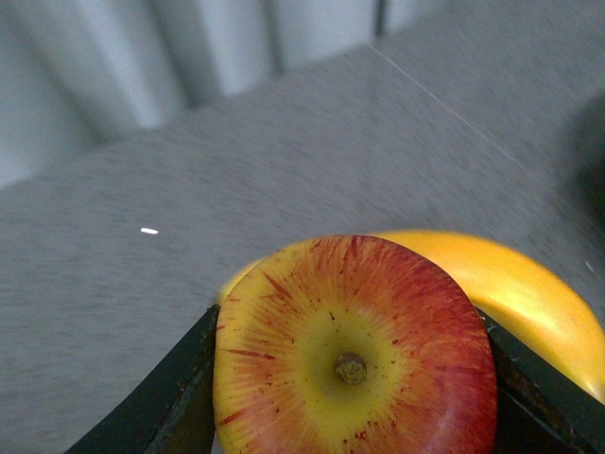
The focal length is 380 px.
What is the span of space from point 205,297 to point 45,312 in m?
0.096

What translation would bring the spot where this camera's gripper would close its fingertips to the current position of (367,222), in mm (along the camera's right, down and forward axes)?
(32, -28, 139)

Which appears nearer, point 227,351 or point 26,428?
point 227,351

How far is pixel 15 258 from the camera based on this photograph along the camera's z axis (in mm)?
245

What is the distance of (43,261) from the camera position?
243mm

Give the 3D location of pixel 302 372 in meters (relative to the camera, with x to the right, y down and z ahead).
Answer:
(0.000, 0.027, 0.074)

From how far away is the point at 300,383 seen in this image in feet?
0.239

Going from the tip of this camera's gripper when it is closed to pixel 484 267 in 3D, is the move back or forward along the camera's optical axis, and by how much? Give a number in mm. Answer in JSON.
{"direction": "forward", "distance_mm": 72}

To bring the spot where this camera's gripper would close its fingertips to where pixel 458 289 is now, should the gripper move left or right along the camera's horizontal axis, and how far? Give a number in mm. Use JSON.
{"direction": "right", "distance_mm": 25}

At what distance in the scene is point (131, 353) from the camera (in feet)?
0.673

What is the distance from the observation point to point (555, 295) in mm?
165

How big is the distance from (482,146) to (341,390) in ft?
0.820

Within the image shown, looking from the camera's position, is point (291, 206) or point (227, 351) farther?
point (291, 206)

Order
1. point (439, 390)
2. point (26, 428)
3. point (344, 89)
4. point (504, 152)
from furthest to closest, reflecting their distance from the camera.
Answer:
point (344, 89)
point (504, 152)
point (26, 428)
point (439, 390)

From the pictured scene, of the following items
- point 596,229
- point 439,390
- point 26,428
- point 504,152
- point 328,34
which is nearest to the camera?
point 439,390

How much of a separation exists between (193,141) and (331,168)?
112mm

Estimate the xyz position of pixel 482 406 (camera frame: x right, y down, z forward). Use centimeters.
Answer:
(3.3, 3.2, 6.9)

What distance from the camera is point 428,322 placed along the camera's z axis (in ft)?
0.247

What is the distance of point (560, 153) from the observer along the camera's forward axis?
0.261 m

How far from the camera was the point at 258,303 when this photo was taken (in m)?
0.080

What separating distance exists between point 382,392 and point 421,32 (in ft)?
1.233

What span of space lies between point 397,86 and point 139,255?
0.792ft

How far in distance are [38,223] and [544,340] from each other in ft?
1.014

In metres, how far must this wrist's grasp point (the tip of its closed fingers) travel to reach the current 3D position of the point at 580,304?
0.132

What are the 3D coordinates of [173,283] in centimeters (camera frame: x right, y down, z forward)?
(-7.8, 3.1, 22.7)

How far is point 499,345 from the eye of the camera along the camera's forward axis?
78 mm
